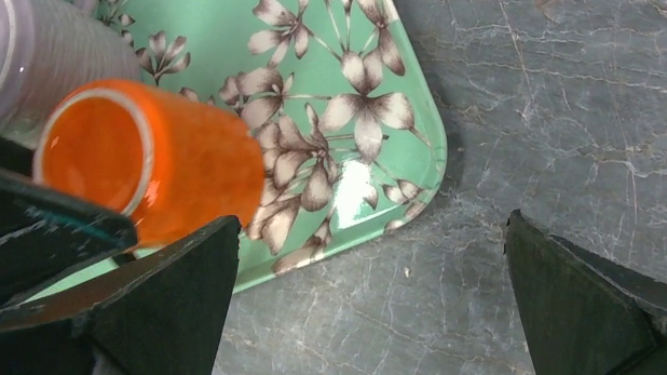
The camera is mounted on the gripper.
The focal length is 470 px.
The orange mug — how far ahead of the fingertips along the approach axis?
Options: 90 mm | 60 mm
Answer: 60 mm
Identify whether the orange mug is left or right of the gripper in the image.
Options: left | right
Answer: left
